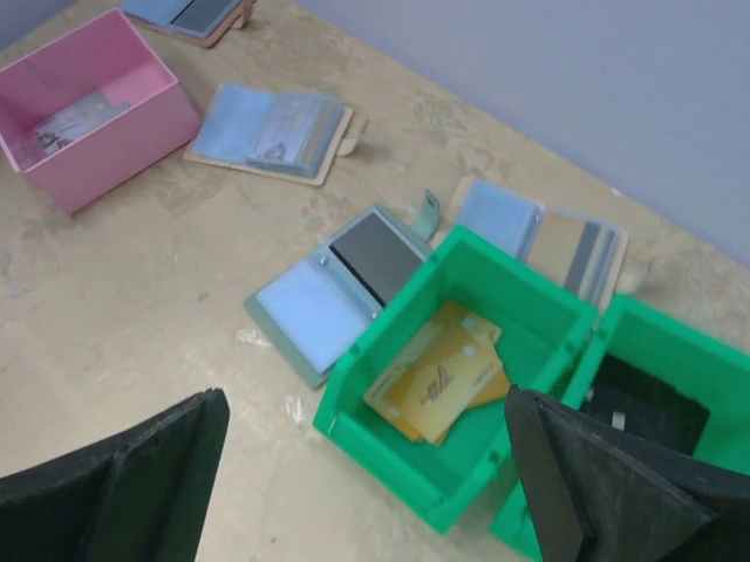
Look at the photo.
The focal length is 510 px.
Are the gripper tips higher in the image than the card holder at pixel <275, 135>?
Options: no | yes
no
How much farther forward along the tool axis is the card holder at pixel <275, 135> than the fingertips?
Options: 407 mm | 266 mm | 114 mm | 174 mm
407 mm
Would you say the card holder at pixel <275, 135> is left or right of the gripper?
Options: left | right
left
